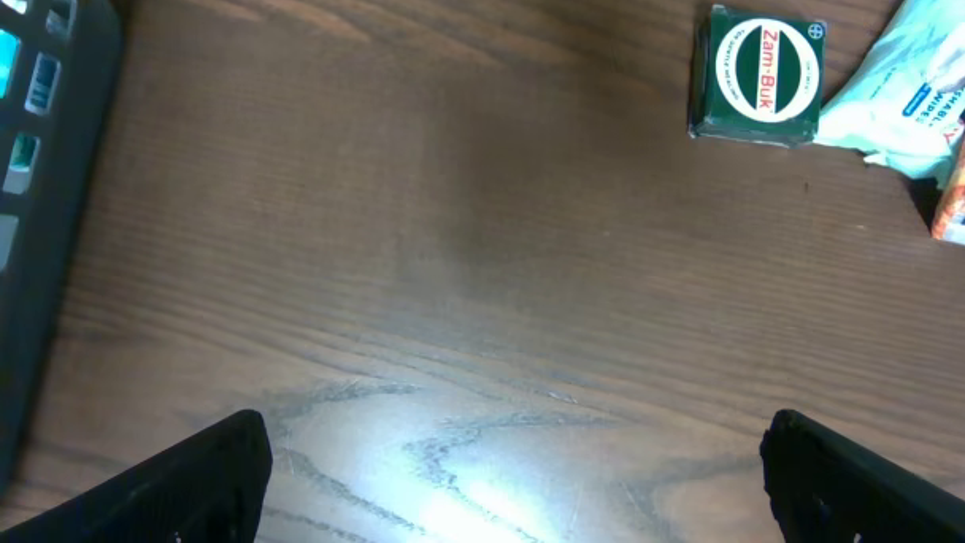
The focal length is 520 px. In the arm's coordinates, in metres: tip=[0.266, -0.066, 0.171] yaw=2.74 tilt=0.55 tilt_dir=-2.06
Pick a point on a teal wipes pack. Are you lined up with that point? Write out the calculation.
Teal wipes pack: at (943, 50)
Where the gripper would land: (489, 351)
Offset right in the picture ≈ 0.230 m
Offset up in the picture ≈ 0.157 m
Picture right, in the arm's axes = (cos(yaw), sin(yaw)) = (cos(2.74), sin(2.74)) = (-0.920, 0.391)
Picture up, in the arm's axes = (-sin(yaw), cos(yaw)) = (-0.391, -0.920)
Move = offset right * picture right + offset up * picture up = 0.230 * (-0.920, 0.391) + 0.157 * (-0.391, -0.920) = (-0.273, -0.055) m
New position = tip + move = (0.266, -0.066) + (-0.273, -0.055) = (-0.007, -0.121) m
Distance to move = sqrt((-0.273)^2 + (-0.055)^2) = 0.278 m
Lined up (within 0.02 m)? 0.278 >= 0.02, so no
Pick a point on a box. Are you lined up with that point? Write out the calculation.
Box: at (759, 51)
Where the gripper would land: (489, 351)
Offset right in the picture ≈ 0.135 m
Offset up in the picture ≈ 0.155 m
Picture right, in the arm's axes = (cos(yaw), sin(yaw)) = (cos(2.74), sin(2.74)) = (-0.920, 0.391)
Picture up, in the arm's axes = (-sin(yaw), cos(yaw)) = (-0.391, -0.920)
Move = offset right * picture right + offset up * picture up = 0.135 * (-0.920, 0.391) + 0.155 * (-0.391, -0.920) = (-0.185, -0.090) m
New position = tip + move = (0.266, -0.066) + (-0.185, -0.090) = (0.081, -0.156) m
Distance to move = sqrt((-0.185)^2 + (-0.090)^2) = 0.206 m
Lined up (within 0.02 m)? 0.206 >= 0.02, so no
